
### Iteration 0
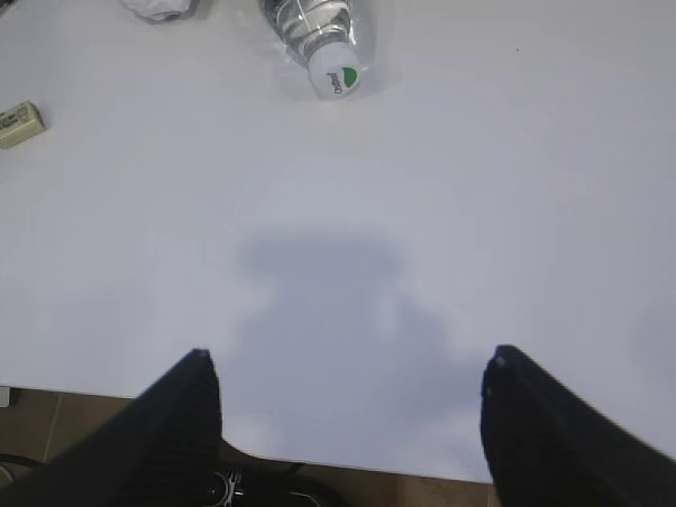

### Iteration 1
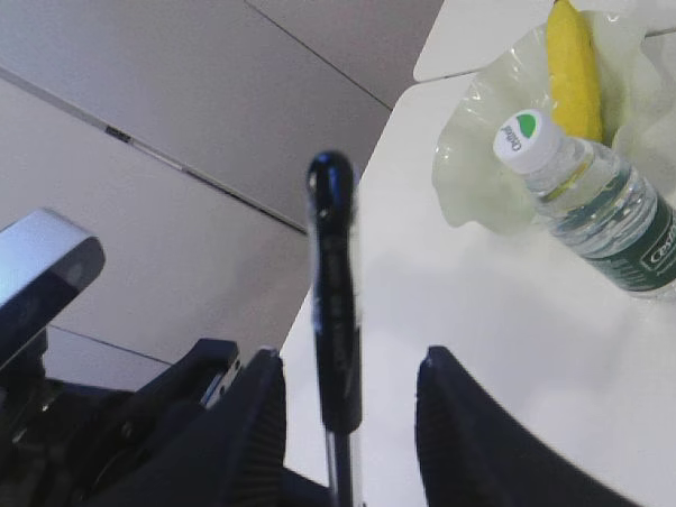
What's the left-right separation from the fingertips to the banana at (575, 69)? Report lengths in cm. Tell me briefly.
For the banana at (575, 69): 20.5 cm right.

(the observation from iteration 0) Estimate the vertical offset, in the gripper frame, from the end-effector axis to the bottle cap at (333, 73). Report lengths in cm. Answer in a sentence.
Go 3.0 cm up.

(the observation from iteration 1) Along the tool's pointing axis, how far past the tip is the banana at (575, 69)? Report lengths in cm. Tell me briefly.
About 39.6 cm along the axis.

